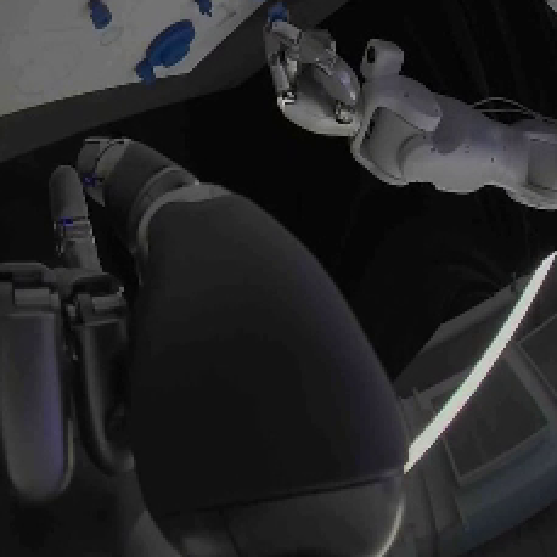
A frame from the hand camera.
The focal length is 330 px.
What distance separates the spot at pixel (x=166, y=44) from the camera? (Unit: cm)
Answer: Approximately 29.3 cm.
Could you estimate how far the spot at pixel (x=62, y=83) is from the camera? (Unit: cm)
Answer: Approximately 23.1 cm.
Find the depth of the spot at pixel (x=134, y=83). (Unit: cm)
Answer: Approximately 36.6 cm.
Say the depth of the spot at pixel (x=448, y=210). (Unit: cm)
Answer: Approximately 110.8 cm.
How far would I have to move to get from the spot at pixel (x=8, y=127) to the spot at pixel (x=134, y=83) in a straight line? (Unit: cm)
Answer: Approximately 18.4 cm.
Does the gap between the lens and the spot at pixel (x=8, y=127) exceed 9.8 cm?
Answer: Yes.
